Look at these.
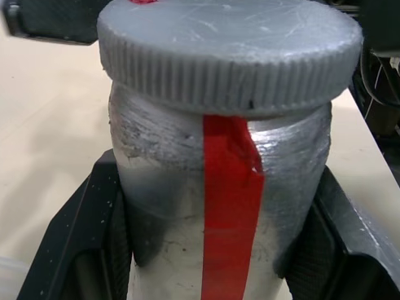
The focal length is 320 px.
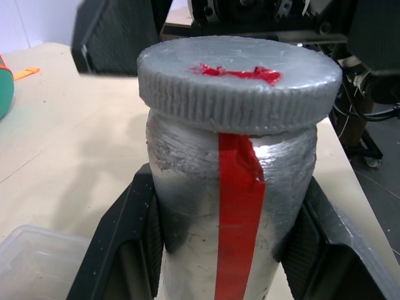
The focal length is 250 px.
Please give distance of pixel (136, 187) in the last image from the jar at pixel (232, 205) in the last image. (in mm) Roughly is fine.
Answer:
Somewhere around 30 mm.
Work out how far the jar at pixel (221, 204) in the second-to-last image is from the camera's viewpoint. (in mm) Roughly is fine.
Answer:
The jar at pixel (221, 204) in the second-to-last image sits about 59 mm away.
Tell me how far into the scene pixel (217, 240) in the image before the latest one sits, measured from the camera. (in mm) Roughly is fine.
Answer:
Depth: 63 mm.
